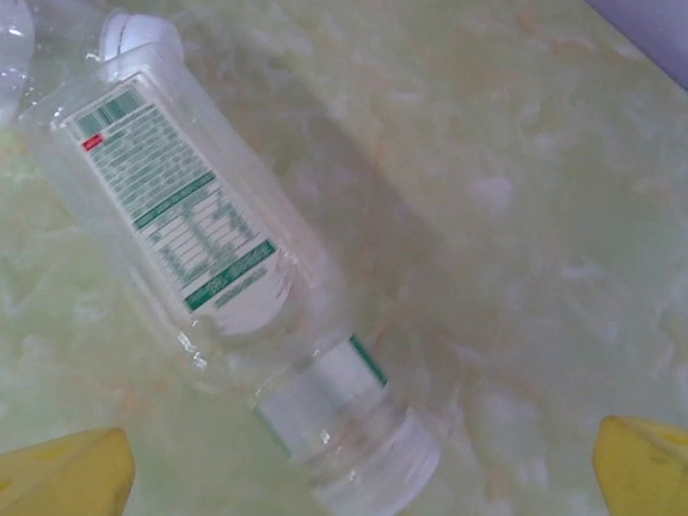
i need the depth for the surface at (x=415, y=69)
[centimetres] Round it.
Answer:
approximately 22 cm
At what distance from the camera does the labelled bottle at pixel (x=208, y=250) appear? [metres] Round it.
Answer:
approximately 0.13 m
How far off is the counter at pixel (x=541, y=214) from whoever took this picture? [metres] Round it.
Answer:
approximately 0.21 m
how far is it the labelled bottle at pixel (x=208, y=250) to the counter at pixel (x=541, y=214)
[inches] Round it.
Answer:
approximately 6 in
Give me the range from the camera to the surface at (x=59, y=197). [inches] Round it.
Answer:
approximately 8 in
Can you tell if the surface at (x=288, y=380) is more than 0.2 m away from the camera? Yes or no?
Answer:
no
